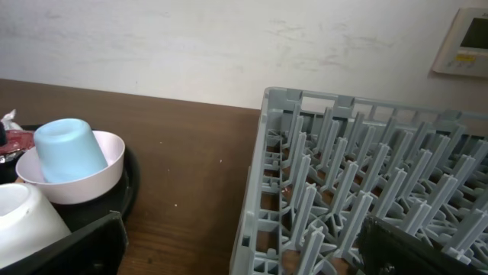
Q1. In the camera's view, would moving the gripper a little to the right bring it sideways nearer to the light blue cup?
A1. no

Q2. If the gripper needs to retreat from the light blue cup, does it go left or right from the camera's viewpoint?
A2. right

